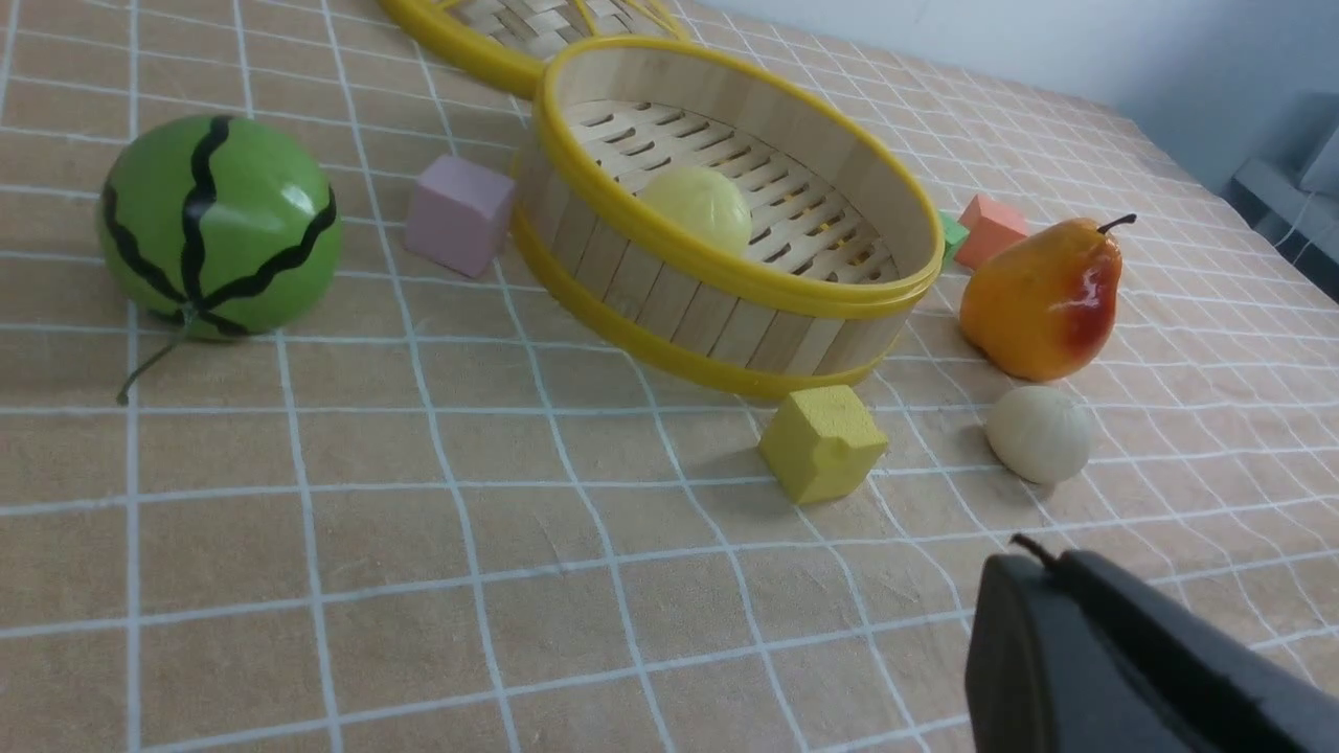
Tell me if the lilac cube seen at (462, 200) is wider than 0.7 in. yes
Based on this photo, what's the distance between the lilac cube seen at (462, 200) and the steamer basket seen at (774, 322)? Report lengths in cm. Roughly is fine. 14
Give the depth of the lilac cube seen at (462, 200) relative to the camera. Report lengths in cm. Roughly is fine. 40
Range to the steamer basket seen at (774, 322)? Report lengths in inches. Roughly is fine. 16
